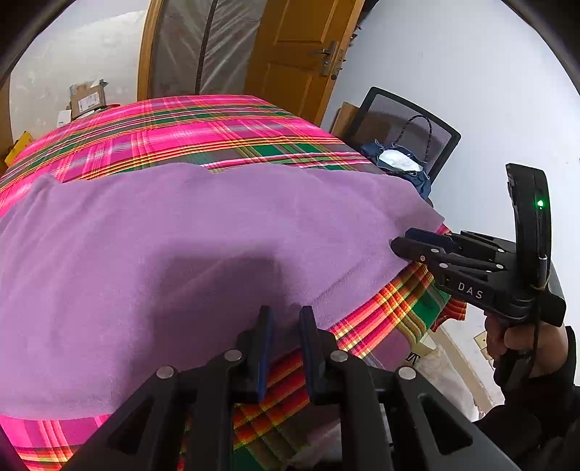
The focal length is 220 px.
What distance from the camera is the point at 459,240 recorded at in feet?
0.574

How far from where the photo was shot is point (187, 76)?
108.9 centimetres

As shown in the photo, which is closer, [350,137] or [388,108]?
[388,108]

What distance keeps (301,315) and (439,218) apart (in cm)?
30.7

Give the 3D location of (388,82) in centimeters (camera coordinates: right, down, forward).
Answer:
(46.5, -79.6, 72.2)

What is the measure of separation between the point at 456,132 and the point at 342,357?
899mm

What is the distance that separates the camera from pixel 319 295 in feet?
0.487

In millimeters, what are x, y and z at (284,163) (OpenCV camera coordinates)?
(-4, -119, 275)

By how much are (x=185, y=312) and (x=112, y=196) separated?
0.418ft

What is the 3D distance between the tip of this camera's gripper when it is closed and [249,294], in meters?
0.026

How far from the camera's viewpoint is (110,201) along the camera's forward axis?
0.141 m

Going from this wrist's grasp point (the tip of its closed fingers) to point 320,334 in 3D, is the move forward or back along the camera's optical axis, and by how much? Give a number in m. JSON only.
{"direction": "back", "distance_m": 0.035}

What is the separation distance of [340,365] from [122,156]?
12.97 inches

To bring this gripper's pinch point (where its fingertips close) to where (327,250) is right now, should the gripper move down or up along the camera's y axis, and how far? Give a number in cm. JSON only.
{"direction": "up", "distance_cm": 3.8}

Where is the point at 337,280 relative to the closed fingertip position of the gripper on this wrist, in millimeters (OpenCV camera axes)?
(37, -15, 30)

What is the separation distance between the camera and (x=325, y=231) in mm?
188

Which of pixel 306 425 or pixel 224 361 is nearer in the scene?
pixel 224 361

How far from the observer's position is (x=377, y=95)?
2.287 feet

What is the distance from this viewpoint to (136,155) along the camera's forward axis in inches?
8.75

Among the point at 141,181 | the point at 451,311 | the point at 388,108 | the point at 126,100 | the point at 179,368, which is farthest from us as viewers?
the point at 126,100

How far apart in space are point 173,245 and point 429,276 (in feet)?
0.779

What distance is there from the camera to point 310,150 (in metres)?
0.331

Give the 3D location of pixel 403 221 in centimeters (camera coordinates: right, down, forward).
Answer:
(14.0, -3.9, 24.2)

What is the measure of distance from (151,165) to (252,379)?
25.8 centimetres

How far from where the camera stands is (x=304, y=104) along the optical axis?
868mm

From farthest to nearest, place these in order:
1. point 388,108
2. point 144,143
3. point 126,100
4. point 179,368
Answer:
point 126,100
point 388,108
point 144,143
point 179,368

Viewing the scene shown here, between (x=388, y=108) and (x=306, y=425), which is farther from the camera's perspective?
(x=388, y=108)
